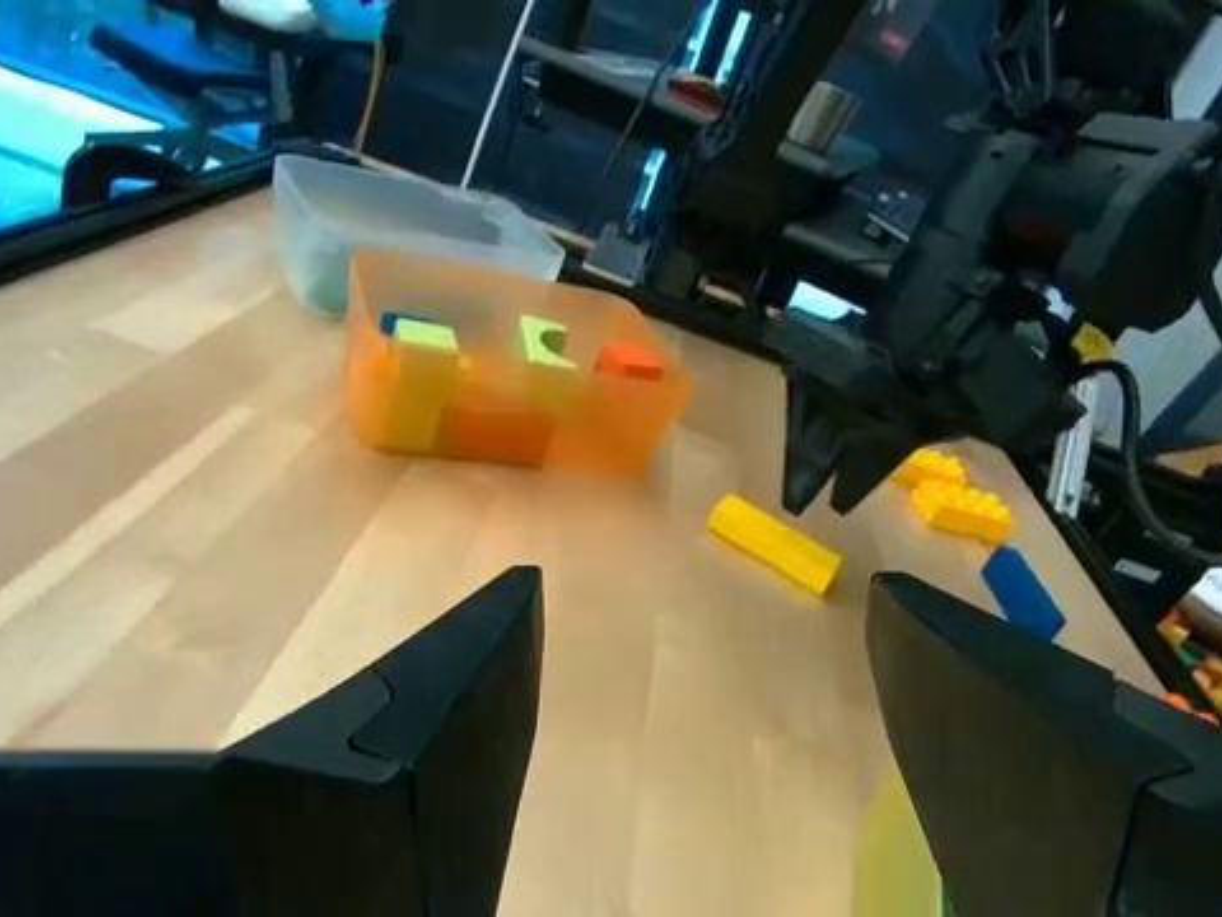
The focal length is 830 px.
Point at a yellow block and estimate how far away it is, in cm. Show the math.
Pixel: (810, 564)
Edges: (714, 507), (832, 578)
Size in the image = √((832 − 714)² + (578 − 507)²) = 138 px
Actual size ≈ 7.6 cm
Distance = focal length × actual size / size in the image = 830 × 7.6 / 138 = 45.7 cm
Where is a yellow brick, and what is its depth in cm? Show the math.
Pixel: (963, 510)
Edges: (911, 497), (1012, 523)
Size in the image = √((1012 − 911)² + (523 − 497)²) = 104 px
Actual size ≈ 7.2 cm
Distance = focal length × actual size / size in the image = 830 × 7.2 / 104 = 57.5 cm
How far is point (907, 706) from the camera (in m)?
0.09
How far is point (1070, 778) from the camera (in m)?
0.07
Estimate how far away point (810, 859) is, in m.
0.30
